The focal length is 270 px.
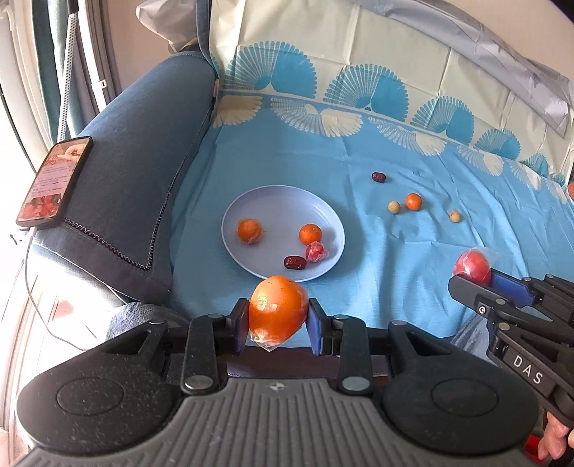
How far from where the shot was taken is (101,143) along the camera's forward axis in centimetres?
30.4

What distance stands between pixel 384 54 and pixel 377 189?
431 millimetres

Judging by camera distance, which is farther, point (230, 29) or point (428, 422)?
point (230, 29)

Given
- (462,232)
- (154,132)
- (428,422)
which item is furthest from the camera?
(462,232)

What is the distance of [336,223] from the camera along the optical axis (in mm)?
443

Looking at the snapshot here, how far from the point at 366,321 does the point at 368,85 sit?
2.143 ft

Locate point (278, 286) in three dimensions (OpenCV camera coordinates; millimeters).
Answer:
(-1, 24, 140)

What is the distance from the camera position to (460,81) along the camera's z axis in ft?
1.955

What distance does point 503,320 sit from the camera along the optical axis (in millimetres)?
106

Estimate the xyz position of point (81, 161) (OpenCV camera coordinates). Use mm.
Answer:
(-262, -104, 271)

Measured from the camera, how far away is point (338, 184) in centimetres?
53.8

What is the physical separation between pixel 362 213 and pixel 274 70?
468 mm

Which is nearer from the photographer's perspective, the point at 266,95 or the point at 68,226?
the point at 68,226

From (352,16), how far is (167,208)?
26.80 inches

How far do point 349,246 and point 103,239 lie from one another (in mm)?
369

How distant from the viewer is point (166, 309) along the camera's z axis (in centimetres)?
32.7

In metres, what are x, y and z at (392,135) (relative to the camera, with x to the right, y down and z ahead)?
(0.328, -0.303, 0.686)

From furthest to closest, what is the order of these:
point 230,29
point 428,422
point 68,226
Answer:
point 230,29 → point 68,226 → point 428,422

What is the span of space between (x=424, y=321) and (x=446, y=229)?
0.236 meters

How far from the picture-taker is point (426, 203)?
21.03 inches

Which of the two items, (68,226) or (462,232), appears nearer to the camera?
(68,226)

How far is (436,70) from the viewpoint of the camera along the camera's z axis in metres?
0.592

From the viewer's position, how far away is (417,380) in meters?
0.056
